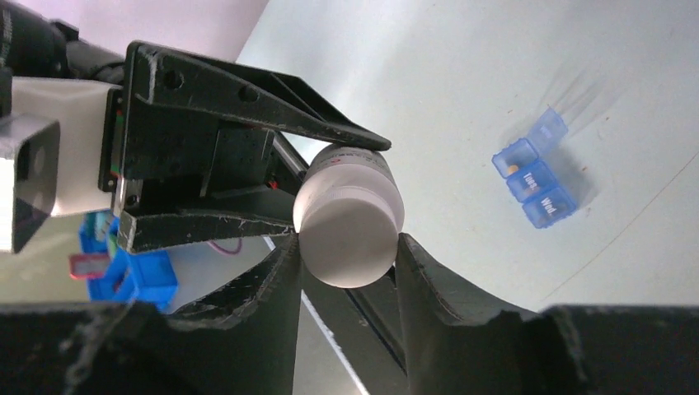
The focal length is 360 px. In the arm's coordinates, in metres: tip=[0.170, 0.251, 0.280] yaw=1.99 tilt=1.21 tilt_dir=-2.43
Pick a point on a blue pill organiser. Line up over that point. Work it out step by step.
Blue pill organiser: at (537, 189)
Going straight down, the gripper lands at: (511, 262)
Offset right in the image ≈ 0.036 m
Offset up in the image ≈ 0.065 m
Image right, in the arm's axes = (cos(yaw), sin(yaw)) = (cos(1.99), sin(1.99)) = (-0.407, 0.913)
Image up, in the arm's axes = (-sin(yaw), cos(yaw)) = (-0.913, -0.407)
Move = offset right · image right + offset up · image up = 0.036 · (-0.407, 0.913) + 0.065 · (-0.913, -0.407) = (-0.074, 0.006) m
New position = tip + move = (0.170, 0.251) + (-0.074, 0.006) = (0.096, 0.257) m
Length of the move = √((-0.074)² + 0.006²) = 0.074 m
Lined up to begin with (within 0.02 m)? 0.074 ≥ 0.02, so no
